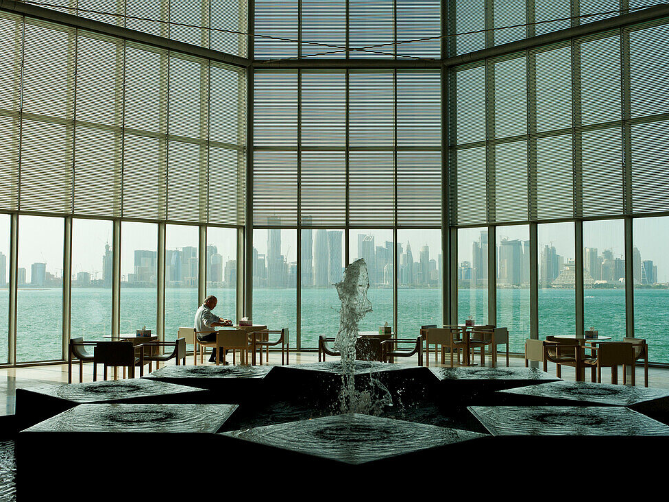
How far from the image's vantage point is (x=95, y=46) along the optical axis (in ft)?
31.9

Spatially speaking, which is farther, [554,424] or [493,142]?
[493,142]

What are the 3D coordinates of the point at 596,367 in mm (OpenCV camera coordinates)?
(3113, 1380, 7199)

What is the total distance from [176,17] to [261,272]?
182 inches

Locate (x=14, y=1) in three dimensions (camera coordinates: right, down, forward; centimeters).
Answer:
(-461, -359, 894)

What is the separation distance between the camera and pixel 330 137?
11.0 metres

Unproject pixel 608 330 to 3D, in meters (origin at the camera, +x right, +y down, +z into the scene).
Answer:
(11.39, 3.29, 25.21)

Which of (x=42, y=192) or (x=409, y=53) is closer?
(x=42, y=192)

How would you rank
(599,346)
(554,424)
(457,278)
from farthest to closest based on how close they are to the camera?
(457,278) > (599,346) > (554,424)

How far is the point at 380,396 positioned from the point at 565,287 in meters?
5.74

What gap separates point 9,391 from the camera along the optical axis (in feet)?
21.9

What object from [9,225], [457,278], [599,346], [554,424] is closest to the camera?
[554,424]

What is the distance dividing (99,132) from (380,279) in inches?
210

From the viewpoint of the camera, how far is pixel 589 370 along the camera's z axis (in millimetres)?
8868

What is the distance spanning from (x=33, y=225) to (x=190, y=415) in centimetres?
727

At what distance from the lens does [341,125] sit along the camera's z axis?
1098 cm

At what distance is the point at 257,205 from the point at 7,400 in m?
5.68

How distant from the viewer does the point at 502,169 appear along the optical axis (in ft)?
33.9

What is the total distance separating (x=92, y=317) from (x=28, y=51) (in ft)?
69.8

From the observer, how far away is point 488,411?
3422 millimetres

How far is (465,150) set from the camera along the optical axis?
1076 cm

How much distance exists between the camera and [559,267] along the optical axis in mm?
9986

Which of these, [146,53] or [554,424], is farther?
[146,53]
